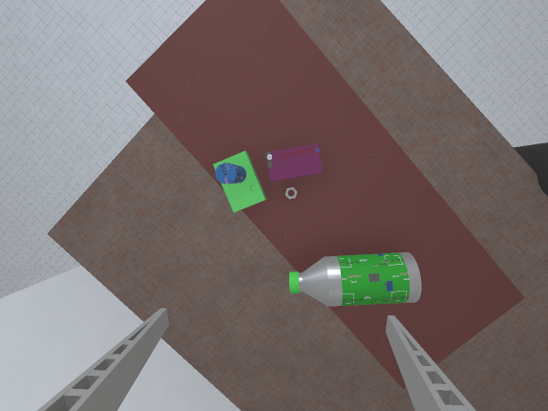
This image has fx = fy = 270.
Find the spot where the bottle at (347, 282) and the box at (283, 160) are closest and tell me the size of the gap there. 4.6in
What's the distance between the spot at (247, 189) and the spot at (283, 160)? 3.0in
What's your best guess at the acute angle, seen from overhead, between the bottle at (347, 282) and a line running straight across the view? 4 degrees
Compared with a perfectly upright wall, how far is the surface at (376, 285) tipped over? 83 degrees
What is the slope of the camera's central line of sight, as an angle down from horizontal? 83 degrees
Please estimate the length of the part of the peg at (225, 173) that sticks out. 2.6in
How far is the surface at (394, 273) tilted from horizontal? 30 degrees
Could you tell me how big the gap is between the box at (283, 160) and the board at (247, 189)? 0.8in
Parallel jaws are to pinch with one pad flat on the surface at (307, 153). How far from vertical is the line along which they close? 0 degrees
